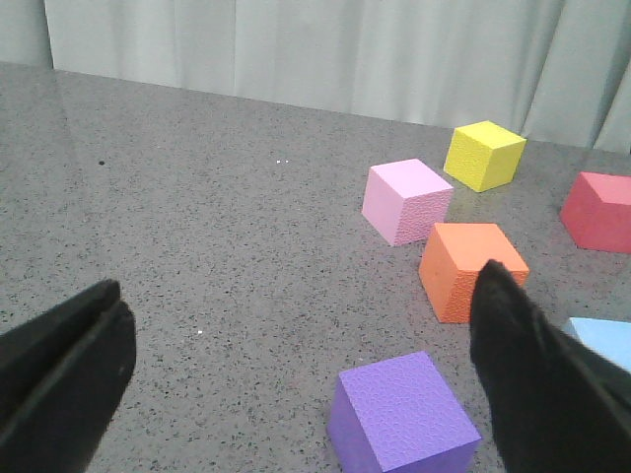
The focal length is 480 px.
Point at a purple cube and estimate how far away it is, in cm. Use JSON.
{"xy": [402, 414], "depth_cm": 26.8}
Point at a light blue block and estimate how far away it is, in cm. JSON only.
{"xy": [603, 342], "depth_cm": 32.8}
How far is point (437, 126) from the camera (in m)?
0.742
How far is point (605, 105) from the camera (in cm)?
69.4
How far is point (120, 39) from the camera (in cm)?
73.4
